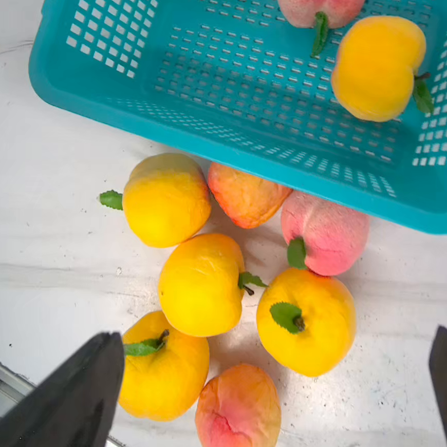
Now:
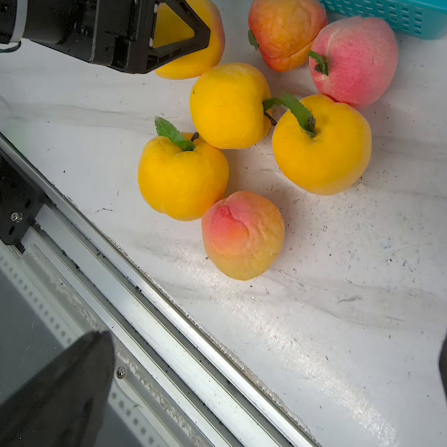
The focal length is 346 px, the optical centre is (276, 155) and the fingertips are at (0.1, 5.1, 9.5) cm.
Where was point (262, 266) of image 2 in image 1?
out of view
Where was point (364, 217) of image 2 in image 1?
[352, 363]
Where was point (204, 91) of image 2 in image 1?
[176, 292]
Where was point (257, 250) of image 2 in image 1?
out of view
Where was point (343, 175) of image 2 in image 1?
[335, 362]
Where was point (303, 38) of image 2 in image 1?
[271, 204]
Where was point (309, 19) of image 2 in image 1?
[275, 189]
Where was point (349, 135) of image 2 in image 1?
[338, 329]
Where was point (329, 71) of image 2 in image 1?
[309, 256]
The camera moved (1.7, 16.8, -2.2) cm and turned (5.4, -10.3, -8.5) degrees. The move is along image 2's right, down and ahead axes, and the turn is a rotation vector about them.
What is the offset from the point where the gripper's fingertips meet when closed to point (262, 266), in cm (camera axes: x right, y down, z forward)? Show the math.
In image 1: out of view, so can't triangulate
Depth: about 27.6 cm
Right of the camera: about -1.1 cm
Down from the camera: about 8.3 cm
Offset = (right, down, depth) - fingertips = (-1.1, 8.3, 27.6) - (0.1, 5.1, 9.5) = (-1.2, 3.2, 18.1) cm
Is that point where the fingertips would close? no
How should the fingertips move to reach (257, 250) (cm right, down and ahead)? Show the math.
In image 1: out of view, so can't triangulate
Depth: about 26.8 cm
Right of the camera: about -1.4 cm
Down from the camera: about 6.9 cm
Offset = (right, down, depth) - fingertips = (-1.4, 6.9, 26.8) - (0.1, 5.1, 9.5) = (-1.5, 1.8, 17.3) cm
Is that point where the fingertips would close? no
